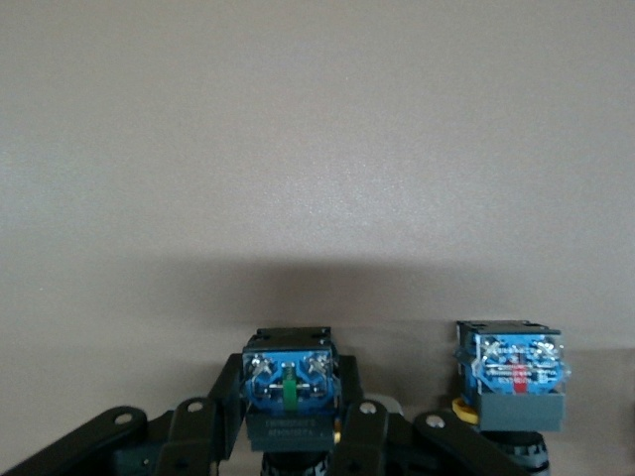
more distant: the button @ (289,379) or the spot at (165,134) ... spot at (165,134)
